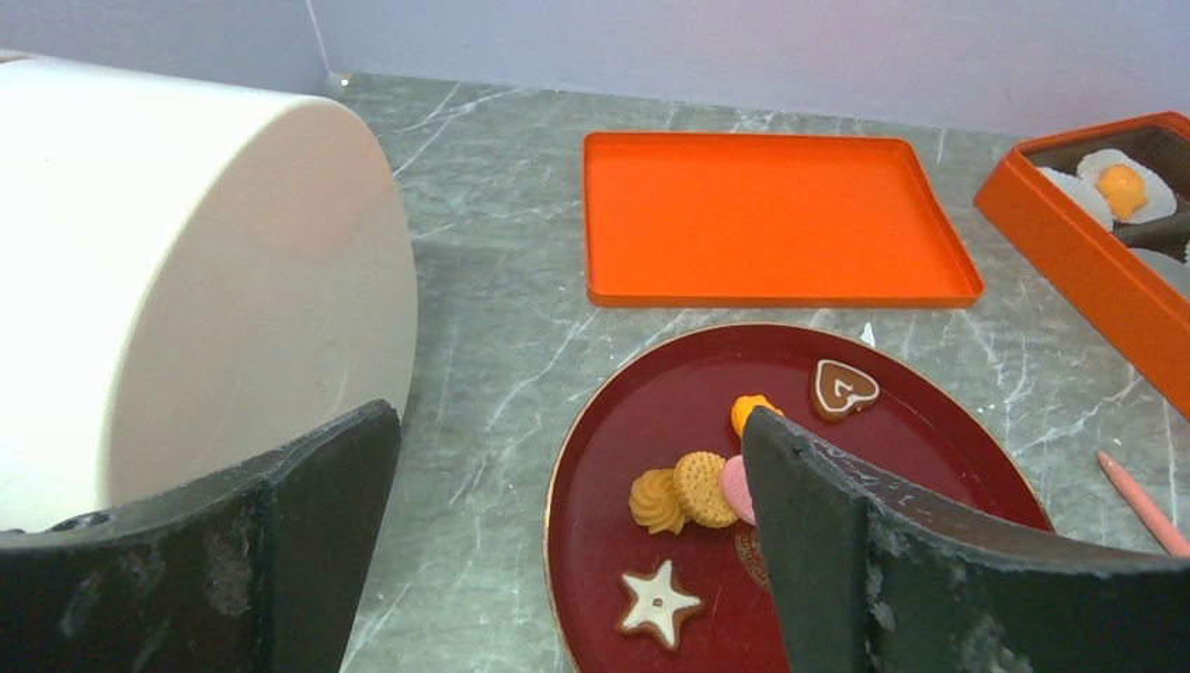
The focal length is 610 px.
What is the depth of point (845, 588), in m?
0.088
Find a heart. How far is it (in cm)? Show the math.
Location: (845, 386)
Edges: (815, 382), (871, 400)
Size in the image = sqrt((871 - 815)^2 + (400 - 382)^2) = 59 px
Actual size ≈ 4.0 cm
Distance from the camera = focal length * actual size / size in the image = 610 * 4.0 / 59 = 41.4 cm
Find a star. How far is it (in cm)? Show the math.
Location: (663, 606)
Edges: (626, 589), (694, 614)
Size in the image = sqrt((694 - 626)^2 + (614 - 589)^2) = 72 px
Actual size ≈ 4.0 cm
Distance from the camera = focal length * actual size / size in the image = 610 * 4.0 / 72 = 33.9 cm
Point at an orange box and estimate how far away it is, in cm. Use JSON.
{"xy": [1109, 283], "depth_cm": 46.1}
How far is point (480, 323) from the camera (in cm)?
45.8
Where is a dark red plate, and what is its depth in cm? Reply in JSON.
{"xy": [654, 414], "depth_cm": 41.6}
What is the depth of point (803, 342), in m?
0.441
